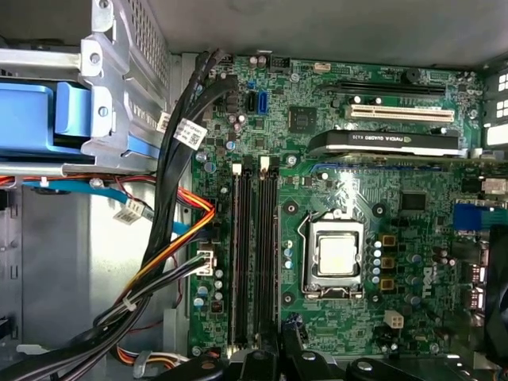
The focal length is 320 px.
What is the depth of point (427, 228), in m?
0.266
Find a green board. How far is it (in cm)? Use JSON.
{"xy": [341, 325], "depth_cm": 26.4}
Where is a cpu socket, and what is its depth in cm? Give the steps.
Position in the image: (332, 237)
Edge pixels: (330, 212), (330, 298)
Apparent size = 298 − 212 = 86 px
Real size ≈ 7.2 cm
Distance = focal length × real size ÷ apparent size = 320 × 7.2 ÷ 86 = 26.8 cm
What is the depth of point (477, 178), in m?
0.257
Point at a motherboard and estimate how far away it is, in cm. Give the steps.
Position in the image: (334, 168)
Edge pixels: (345, 355), (352, 64)
Apparent size = √((352 − 345)² + (355 − 64)²) = 291 px
Real size ≈ 24.3 cm
Distance = focal length × real size ÷ apparent size = 320 × 24.3 ÷ 291 = 26.7 cm
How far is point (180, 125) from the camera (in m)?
0.182
